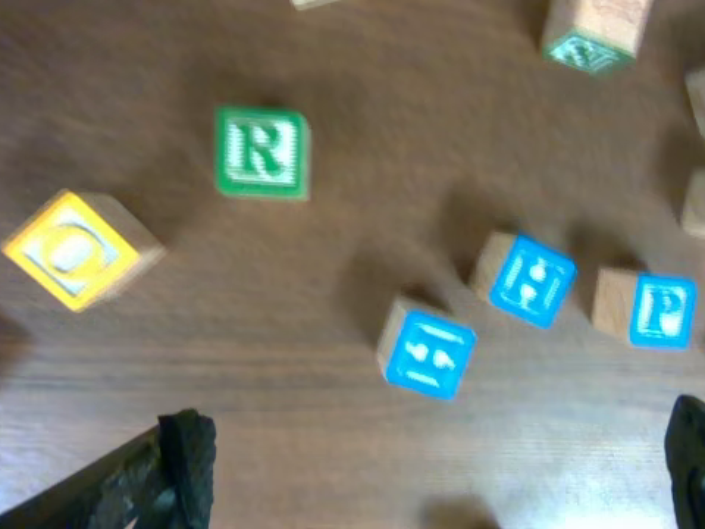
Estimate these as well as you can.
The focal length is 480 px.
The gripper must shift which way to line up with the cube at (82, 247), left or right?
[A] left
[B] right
[A] left
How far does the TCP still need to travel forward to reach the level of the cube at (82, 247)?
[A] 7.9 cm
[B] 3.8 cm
[A] 7.9 cm
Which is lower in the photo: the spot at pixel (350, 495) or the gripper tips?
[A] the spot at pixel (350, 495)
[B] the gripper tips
[A] the spot at pixel (350, 495)
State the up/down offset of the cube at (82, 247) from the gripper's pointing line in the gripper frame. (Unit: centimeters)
Up 0.6 cm.
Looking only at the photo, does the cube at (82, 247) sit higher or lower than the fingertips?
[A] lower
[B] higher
[B] higher
